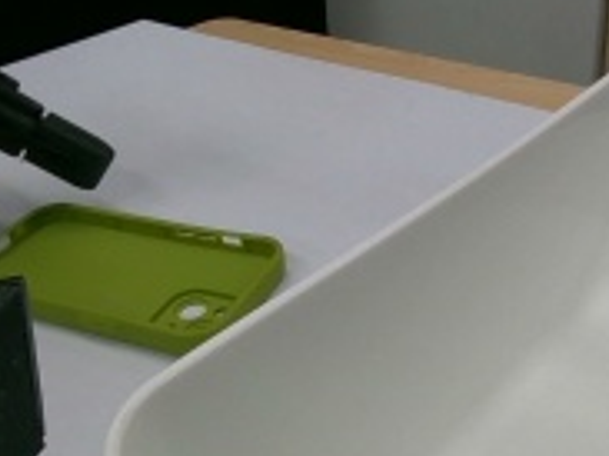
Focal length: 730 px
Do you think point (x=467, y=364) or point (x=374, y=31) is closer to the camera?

Point (x=467, y=364).

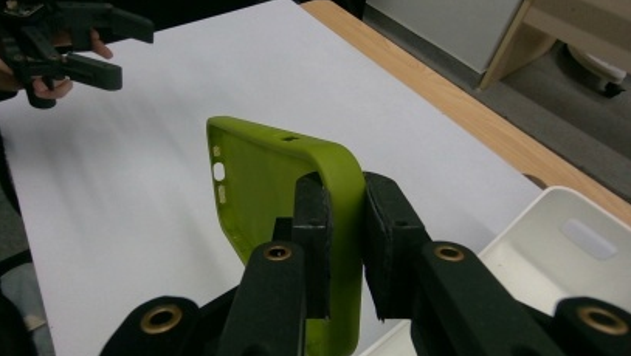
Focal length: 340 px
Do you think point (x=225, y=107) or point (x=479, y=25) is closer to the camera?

Point (x=225, y=107).

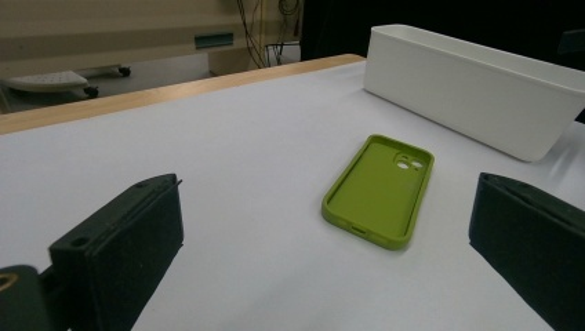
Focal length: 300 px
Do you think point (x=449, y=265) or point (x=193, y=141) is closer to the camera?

Point (x=449, y=265).

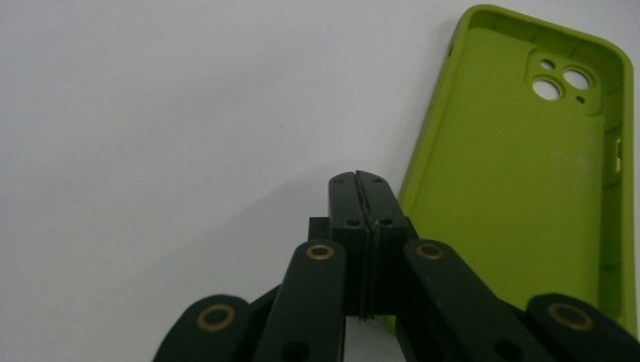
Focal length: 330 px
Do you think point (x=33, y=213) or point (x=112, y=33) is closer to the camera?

Point (x=33, y=213).

